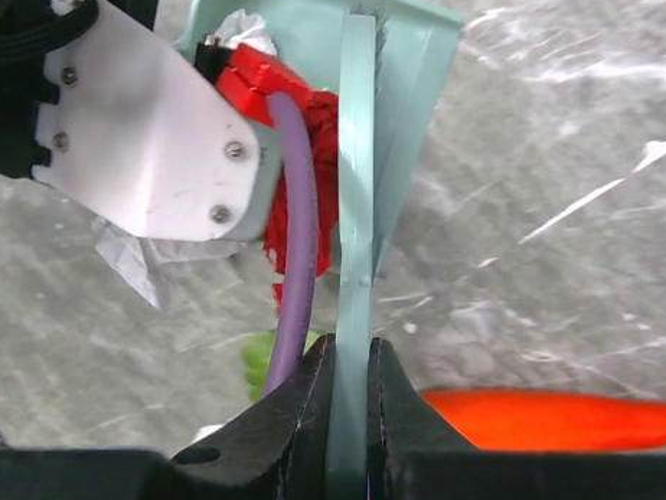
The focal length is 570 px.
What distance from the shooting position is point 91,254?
33.6 cm

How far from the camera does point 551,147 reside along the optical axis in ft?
0.965

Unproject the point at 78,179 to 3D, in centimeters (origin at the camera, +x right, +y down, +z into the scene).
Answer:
(-7.7, -2.1, 17.9)

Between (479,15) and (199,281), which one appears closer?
(479,15)

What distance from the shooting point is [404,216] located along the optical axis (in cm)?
30.8

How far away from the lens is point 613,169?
29.2cm

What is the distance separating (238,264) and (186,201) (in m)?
0.158

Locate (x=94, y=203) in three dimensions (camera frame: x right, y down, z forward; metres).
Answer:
(-0.071, -0.014, 0.175)

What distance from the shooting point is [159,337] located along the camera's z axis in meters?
0.338

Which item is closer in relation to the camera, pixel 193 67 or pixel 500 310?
pixel 193 67

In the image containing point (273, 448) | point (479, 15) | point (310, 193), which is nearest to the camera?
point (273, 448)

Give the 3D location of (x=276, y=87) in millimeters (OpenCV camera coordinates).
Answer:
(-15, -44, 159)

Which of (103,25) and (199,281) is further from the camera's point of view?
(199,281)

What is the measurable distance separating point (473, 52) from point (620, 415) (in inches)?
8.17

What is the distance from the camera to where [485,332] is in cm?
31.3

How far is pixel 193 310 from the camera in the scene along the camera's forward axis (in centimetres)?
33.3

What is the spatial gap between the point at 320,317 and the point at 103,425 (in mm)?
154

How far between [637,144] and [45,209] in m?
0.328

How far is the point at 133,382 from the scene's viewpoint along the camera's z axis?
0.345m

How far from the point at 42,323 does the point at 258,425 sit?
0.308m

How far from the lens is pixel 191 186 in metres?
0.168

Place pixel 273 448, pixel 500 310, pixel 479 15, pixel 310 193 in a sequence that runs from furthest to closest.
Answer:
pixel 500 310 > pixel 479 15 > pixel 310 193 > pixel 273 448

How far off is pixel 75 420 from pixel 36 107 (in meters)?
0.237
